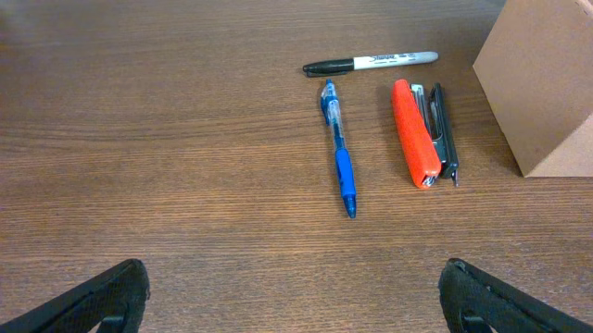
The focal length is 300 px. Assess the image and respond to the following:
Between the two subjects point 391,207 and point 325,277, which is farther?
point 391,207

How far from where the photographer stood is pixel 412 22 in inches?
13.79

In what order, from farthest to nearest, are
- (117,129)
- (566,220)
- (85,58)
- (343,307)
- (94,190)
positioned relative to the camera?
(85,58)
(117,129)
(94,190)
(566,220)
(343,307)

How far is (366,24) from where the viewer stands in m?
0.35

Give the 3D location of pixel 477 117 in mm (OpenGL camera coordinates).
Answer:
(159, 45, -264)

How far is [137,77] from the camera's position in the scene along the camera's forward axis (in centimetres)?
32.4

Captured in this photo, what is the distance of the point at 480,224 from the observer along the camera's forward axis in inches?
8.25

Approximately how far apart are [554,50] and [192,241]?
279 millimetres

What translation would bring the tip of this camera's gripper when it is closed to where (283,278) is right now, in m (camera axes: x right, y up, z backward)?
(-0.008, -0.040, -0.102)

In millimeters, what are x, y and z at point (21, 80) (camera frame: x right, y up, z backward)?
(-309, 98, -334)

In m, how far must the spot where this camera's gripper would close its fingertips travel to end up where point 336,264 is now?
0.11

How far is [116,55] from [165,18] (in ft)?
0.27

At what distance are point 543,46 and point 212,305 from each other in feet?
0.93

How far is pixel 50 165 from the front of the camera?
26.4 centimetres

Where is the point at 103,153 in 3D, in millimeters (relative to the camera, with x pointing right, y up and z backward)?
(-174, 13, -267)

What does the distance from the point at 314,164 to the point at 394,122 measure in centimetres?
8.3

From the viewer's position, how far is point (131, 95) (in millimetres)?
308

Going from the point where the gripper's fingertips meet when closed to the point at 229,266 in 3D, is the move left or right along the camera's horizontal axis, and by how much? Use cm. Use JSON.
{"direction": "left", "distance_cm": 4.5}

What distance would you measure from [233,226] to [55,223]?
142 millimetres

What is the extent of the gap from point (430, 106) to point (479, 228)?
0.12 metres

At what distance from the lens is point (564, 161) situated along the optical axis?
20.9 centimetres

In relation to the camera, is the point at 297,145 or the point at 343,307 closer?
the point at 343,307

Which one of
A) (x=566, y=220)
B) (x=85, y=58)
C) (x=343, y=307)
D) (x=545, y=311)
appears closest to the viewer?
(x=545, y=311)

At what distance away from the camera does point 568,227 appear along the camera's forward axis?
20.4 cm

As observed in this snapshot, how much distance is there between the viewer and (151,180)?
0.25 m

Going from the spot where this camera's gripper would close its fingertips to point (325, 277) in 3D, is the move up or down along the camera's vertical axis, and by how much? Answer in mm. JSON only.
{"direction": "down", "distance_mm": 38}
